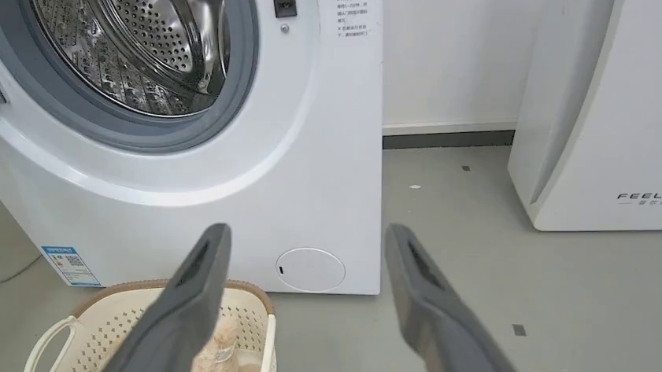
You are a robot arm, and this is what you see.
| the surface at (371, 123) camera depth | 46 centimetres |
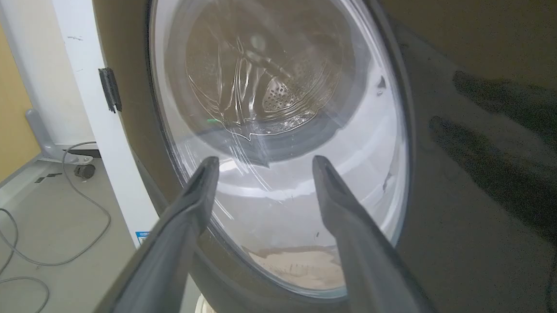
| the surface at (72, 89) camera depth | 82 centimetres |
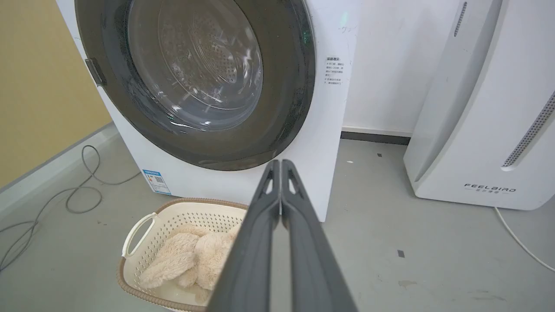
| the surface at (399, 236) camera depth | 63 centimetres |
